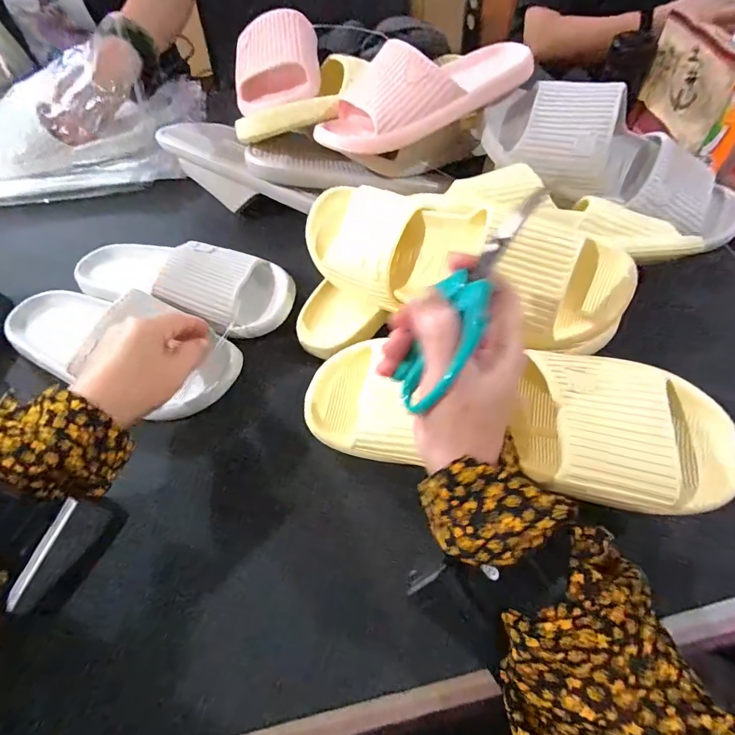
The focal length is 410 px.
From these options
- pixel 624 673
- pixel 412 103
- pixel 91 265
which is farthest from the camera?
pixel 91 265

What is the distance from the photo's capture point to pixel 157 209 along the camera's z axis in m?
0.62

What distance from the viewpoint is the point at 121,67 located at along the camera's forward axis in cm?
61.9

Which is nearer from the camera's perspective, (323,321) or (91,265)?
(323,321)

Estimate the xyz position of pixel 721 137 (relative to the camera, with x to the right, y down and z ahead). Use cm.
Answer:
(45.9, -29.8, 53.6)

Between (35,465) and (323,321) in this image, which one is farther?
(323,321)

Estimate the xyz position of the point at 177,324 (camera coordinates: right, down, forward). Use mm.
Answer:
(-154, -34, 338)

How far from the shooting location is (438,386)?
223 millimetres

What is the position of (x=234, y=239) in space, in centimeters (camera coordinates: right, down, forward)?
(-18.6, -18.0, 58.2)

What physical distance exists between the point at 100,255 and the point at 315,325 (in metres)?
0.29

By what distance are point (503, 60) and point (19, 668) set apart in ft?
2.28

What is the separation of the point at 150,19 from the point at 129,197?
0.30 metres

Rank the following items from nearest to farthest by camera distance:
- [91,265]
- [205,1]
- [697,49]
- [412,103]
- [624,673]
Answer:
[624,673] → [412,103] → [91,265] → [697,49] → [205,1]

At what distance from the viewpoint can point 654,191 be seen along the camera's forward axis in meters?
0.45

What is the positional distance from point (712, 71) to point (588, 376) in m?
0.55

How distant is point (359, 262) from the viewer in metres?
0.42

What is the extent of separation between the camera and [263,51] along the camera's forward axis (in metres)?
0.50

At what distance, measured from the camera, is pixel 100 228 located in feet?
2.03

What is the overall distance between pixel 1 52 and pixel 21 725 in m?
2.71

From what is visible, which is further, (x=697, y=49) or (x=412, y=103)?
(x=697, y=49)

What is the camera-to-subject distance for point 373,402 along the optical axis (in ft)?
1.10

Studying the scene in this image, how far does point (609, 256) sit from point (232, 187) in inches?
17.68

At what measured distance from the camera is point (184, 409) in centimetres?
37.8
